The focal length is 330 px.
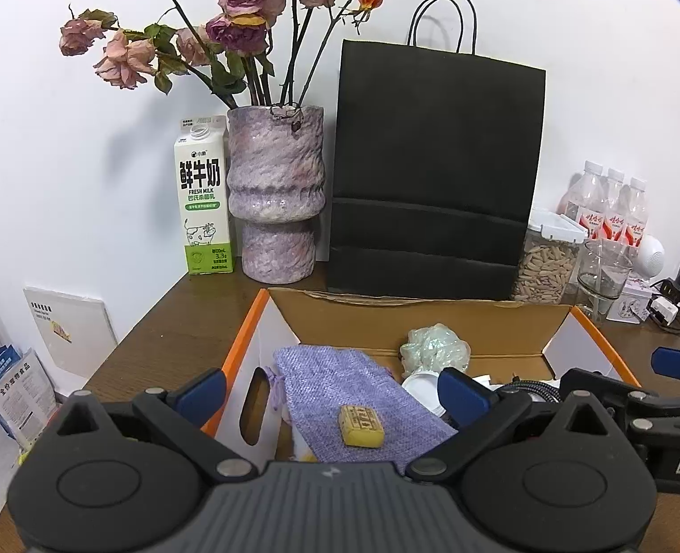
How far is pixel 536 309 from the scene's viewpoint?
12.00 inches

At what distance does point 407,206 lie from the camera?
1.319ft

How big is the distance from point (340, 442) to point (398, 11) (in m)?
0.535

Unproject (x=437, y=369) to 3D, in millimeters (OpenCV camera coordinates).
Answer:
(83, 78, 265)

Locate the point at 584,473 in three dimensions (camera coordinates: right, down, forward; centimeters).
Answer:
(5.0, 3.9, 4.5)

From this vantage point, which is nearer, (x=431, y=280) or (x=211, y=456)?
(x=211, y=456)

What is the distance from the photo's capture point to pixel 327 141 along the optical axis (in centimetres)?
45.9

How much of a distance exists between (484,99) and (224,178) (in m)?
0.354

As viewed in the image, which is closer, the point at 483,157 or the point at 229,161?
the point at 483,157

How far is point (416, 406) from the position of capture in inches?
8.46

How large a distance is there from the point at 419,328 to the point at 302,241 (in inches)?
8.50

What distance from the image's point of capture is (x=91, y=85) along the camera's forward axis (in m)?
0.447

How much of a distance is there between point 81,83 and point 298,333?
68.4cm

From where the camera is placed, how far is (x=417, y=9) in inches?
14.15

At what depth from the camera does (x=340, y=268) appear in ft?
1.447

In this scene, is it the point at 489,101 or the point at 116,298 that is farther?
the point at 116,298

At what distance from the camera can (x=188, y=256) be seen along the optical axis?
471 mm

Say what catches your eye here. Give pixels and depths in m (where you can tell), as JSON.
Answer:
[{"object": "open cardboard box", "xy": [425, 309], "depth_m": 0.308}, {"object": "black paper bag", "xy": [433, 182], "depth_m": 0.386}, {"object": "milk carton", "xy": [204, 200], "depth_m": 0.438}, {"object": "purple cloth pouch", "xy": [335, 387], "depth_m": 0.223}, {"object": "small yellow block", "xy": [362, 426], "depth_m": 0.174}, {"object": "pale green mesh ball", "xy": [433, 347]}]
